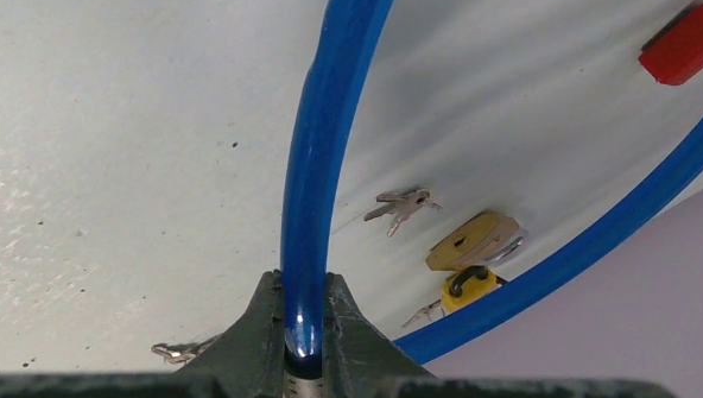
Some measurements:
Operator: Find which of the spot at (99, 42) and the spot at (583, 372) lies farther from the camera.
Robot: The spot at (583, 372)
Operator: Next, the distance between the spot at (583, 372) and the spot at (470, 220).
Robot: 53.2 centimeters
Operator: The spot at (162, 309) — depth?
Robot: 23.1 centimeters
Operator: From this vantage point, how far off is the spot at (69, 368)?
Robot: 23.7 centimeters
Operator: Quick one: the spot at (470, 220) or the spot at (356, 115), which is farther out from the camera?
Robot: The spot at (470, 220)
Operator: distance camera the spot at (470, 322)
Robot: 18.8 centimeters
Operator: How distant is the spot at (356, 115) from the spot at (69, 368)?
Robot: 18.8 centimeters
